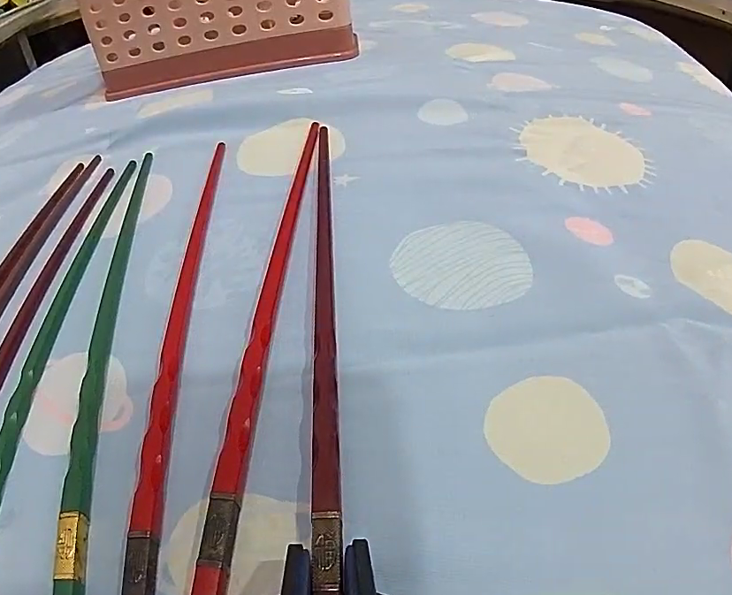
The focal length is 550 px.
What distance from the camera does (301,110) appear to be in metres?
0.287

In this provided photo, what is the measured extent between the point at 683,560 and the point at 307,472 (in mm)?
102

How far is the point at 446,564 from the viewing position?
4.54 inches

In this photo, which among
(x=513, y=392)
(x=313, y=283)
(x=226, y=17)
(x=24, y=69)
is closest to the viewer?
(x=513, y=392)

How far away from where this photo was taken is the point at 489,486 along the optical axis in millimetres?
129

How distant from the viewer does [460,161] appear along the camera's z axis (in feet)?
0.782

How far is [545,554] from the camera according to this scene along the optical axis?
0.377 feet

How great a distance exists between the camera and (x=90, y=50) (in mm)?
508

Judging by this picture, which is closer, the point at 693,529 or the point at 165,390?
the point at 693,529

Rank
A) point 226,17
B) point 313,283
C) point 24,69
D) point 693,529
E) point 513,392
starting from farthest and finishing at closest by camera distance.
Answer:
point 24,69 → point 226,17 → point 313,283 → point 513,392 → point 693,529

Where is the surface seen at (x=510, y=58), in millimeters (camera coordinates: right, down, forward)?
(97, -167, 341)

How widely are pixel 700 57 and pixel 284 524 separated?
2.804 feet

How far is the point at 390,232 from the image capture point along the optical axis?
8.03 inches

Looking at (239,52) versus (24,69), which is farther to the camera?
(24,69)

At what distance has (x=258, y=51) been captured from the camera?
0.345 meters

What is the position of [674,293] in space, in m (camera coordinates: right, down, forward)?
(0.110, -0.007, 0.175)

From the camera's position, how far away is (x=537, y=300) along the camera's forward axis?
0.574 feet

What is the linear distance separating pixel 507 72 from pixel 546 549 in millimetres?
292

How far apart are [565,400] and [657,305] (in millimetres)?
58

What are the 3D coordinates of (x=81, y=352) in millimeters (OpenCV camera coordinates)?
(-99, 15, 174)

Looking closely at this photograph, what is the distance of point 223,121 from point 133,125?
6.6cm

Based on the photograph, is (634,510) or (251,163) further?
(251,163)

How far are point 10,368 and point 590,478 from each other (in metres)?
0.198
